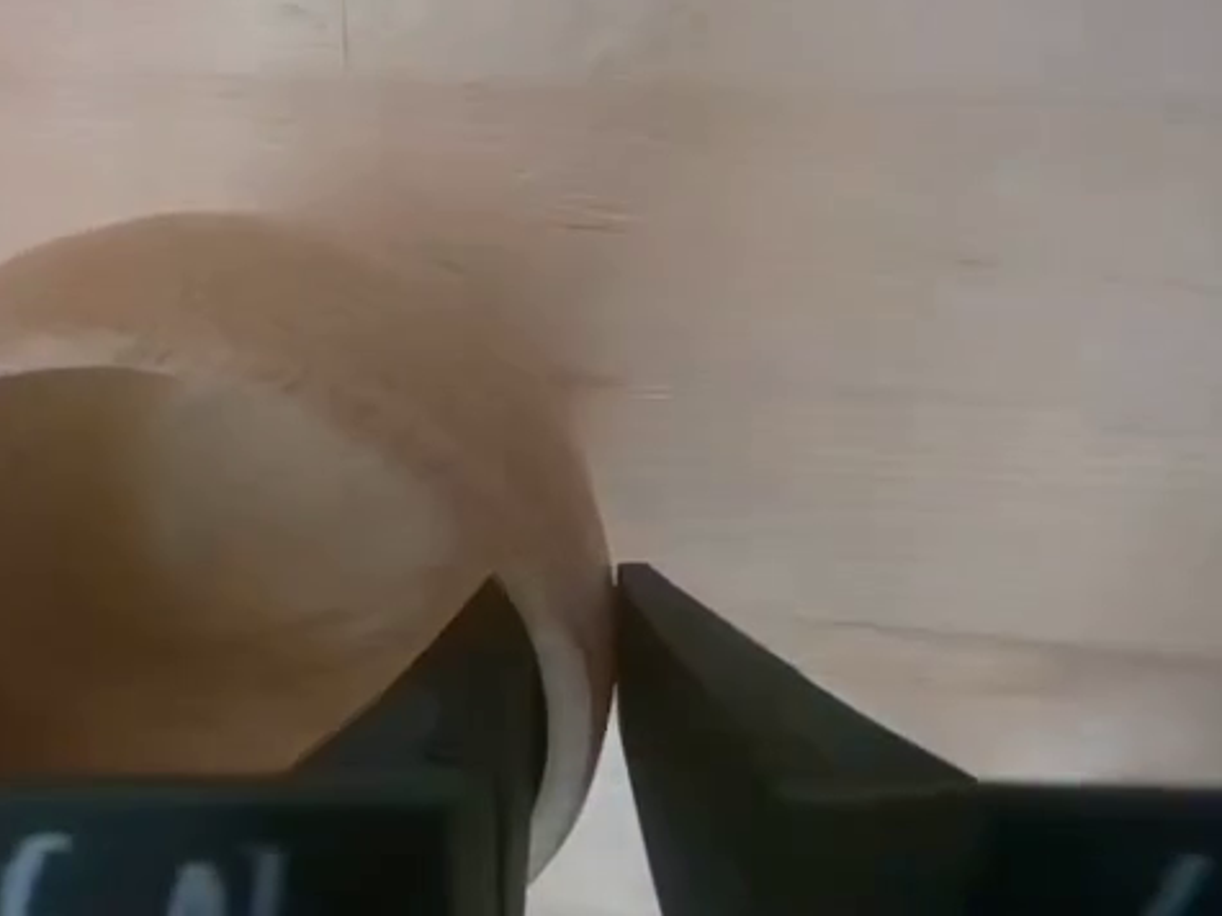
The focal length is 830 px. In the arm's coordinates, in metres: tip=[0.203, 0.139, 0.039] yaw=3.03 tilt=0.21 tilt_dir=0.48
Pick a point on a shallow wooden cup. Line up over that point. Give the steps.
Shallow wooden cup: pixel (171, 582)
Spot straight below the gripper: (582, 590)
Offset right in the picture ~ -0.065 m
Offset up in the picture ~ -0.011 m
Picture right, in the arm's axes = (cos(yaw), sin(yaw)) = (cos(3.03), sin(3.03)) = (-0.994, 0.111)
Picture up, in the arm's axes = (-sin(yaw), cos(yaw)) = (-0.111, -0.994)
Move = offset right * picture right + offset up * picture up = -0.065 * (-0.994, 0.111) + (-0.011) * (-0.111, -0.994) = (0.066, 0.004) m
New position = tip + move = (0.203, 0.139) + (0.066, 0.004) = (0.269, 0.143) m
Distance to move = sqrt(0.066**2 + 0.004**2) = 0.066 m
Lined up to begin with (within 0.02 m)? 0.066 >= 0.02, so no
